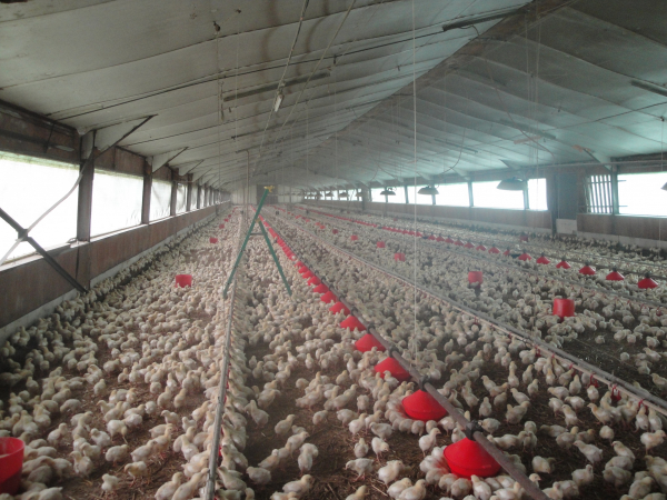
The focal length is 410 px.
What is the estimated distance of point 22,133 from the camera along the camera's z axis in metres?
4.69

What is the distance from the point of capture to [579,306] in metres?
5.78

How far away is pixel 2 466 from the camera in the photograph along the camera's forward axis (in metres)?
2.12

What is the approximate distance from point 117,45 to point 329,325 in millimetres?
3504

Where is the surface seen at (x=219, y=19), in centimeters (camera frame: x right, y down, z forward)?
(-99, -200, 352)

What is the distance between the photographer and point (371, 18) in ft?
15.5

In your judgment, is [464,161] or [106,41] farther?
[464,161]

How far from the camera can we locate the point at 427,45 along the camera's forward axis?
6.66m

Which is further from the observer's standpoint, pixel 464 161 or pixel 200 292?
pixel 464 161

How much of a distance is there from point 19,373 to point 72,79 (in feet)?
9.19

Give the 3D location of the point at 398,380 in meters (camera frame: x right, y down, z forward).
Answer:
(0.55, 1.10, 3.44)

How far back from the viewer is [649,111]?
7.92m

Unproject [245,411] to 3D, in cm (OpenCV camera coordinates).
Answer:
(-66, 121, 305)

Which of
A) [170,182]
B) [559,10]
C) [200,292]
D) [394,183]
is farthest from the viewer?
[394,183]

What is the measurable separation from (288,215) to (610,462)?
80.1ft

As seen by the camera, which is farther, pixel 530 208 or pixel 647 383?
pixel 530 208

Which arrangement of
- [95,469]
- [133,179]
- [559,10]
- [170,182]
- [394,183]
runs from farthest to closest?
[394,183]
[170,182]
[133,179]
[559,10]
[95,469]

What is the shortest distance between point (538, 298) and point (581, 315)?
870mm

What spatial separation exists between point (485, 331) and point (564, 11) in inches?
175

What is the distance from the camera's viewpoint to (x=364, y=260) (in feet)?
29.4

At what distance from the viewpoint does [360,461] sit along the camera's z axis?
7.85 ft

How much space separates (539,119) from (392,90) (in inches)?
142

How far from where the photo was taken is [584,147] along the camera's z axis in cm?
1123
